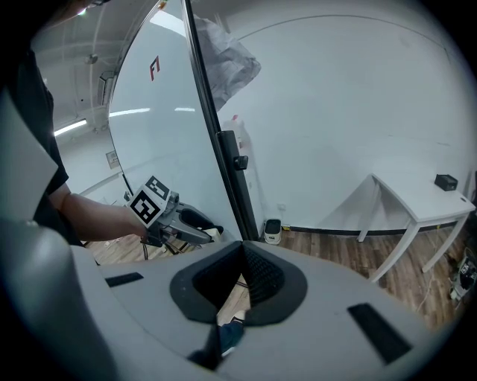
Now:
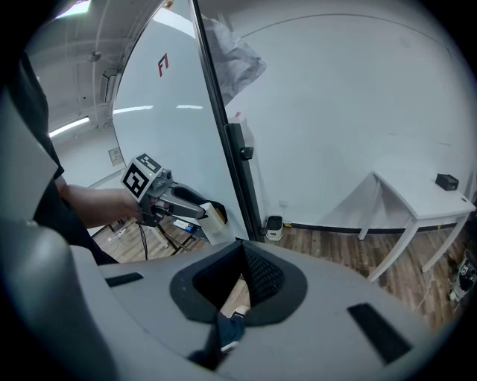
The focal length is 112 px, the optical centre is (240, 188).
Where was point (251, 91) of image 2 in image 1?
[248, 94]
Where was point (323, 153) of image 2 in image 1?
[321, 156]
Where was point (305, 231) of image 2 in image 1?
[304, 234]
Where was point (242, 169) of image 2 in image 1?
[236, 178]
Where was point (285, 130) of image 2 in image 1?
[282, 133]
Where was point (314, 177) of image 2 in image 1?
[313, 180]
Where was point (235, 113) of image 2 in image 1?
[232, 116]
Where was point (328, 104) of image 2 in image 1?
[326, 106]
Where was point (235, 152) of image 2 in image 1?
[229, 162]
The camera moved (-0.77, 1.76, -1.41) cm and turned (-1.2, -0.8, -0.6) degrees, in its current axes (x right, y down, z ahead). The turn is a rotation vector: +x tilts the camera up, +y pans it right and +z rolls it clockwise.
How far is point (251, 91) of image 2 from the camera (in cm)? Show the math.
Same point in image 1: (248, 94)
Lens distortion: too large to triangulate
Estimated depth ≈ 82.7 cm
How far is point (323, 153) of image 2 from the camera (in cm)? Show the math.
Same point in image 1: (321, 156)
Lens distortion: too large to triangulate
Estimated depth ≈ 81.6 cm
